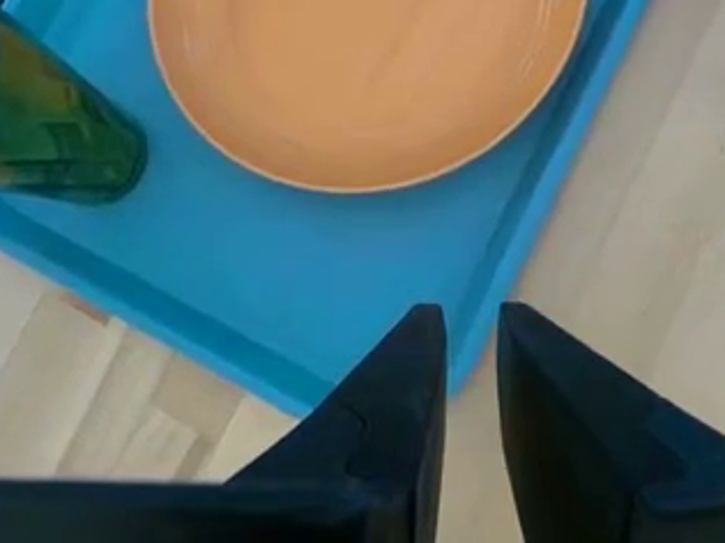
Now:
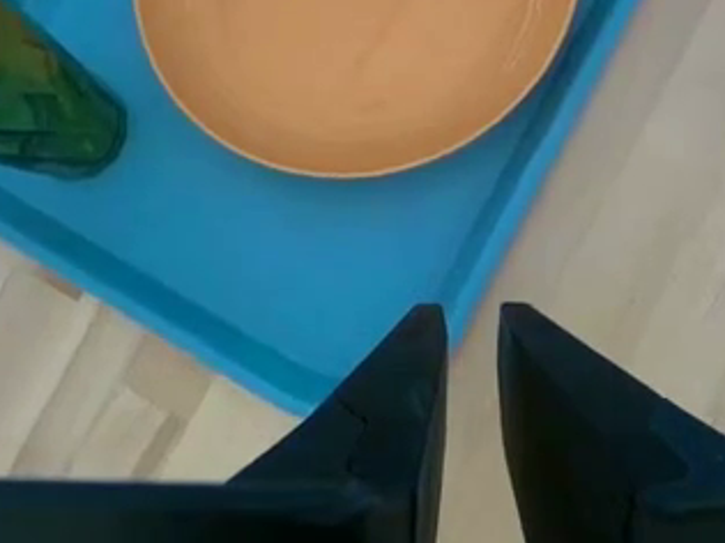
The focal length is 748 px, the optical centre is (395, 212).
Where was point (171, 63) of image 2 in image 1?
[188, 87]
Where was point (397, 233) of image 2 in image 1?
[416, 245]
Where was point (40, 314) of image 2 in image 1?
[69, 339]
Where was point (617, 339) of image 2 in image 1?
[643, 342]
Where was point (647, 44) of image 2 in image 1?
[659, 46]
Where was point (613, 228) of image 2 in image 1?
[633, 232]
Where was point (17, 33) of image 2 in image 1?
[37, 65]
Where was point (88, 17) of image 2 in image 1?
[106, 46]
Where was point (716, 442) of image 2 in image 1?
on the gripper
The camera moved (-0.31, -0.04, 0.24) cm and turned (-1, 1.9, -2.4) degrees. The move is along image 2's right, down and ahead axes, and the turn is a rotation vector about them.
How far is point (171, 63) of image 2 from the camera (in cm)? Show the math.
Match in image 1: (188, 87)
Lens distortion: small
With the camera's turn undone = (188, 87) rotated by (1, -1.9, 2.4) degrees = (166, 63)
Shift in x = 166 − 171 = -5 px, too small to triangulate
Depth ≈ 41.7 cm
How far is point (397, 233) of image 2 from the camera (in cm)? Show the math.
Match in image 1: (416, 245)
Lens distortion: small
With the camera's turn undone = (416, 245) rotated by (1, -1.9, 2.4) degrees = (390, 232)
Shift in x = 390 − 397 = -7 px, too small to triangulate
Depth ≈ 41.3 cm
